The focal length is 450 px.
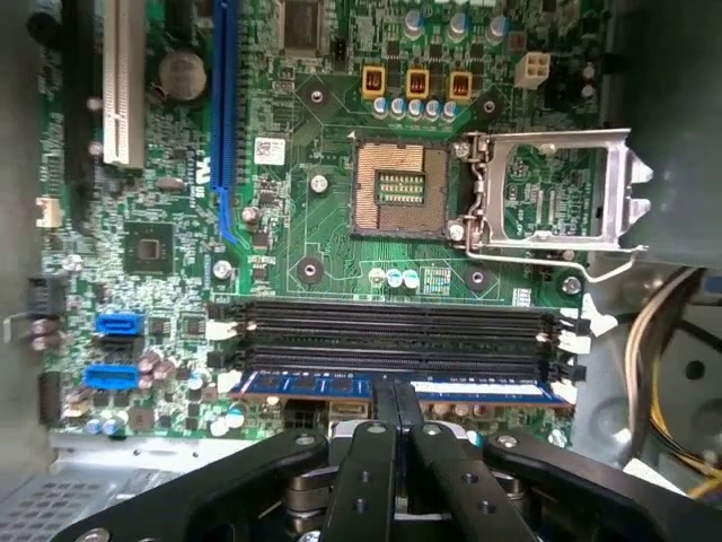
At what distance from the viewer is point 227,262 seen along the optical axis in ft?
0.64

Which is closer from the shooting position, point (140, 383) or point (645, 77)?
point (645, 77)

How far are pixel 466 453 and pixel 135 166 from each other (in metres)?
0.17

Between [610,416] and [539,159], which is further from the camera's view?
[610,416]

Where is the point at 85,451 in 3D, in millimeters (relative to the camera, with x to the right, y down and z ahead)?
(-135, 85, 215)

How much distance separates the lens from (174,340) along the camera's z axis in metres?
0.20

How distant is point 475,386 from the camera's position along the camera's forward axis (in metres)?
0.19

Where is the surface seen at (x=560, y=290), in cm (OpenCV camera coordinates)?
(9.0, 0.7, 20.1)

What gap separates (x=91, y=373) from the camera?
7.79 inches

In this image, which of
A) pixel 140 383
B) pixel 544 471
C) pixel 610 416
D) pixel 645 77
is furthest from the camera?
pixel 610 416

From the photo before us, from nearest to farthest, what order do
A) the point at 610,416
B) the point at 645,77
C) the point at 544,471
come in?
the point at 544,471
the point at 645,77
the point at 610,416

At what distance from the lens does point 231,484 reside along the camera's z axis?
0.300 ft

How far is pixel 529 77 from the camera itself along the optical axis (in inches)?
7.13

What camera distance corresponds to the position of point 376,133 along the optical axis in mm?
193

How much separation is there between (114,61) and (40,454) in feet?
0.58

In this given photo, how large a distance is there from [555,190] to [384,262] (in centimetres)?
8.3

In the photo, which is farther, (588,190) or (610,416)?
(610,416)

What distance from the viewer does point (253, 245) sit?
19.7 centimetres

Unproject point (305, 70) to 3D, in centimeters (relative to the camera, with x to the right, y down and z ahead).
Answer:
(-2.4, -8.8, 19.0)

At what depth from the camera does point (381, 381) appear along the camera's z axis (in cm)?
17.3

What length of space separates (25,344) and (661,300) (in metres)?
0.28

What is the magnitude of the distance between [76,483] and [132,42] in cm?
19.4

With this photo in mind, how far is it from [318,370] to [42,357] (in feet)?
0.41
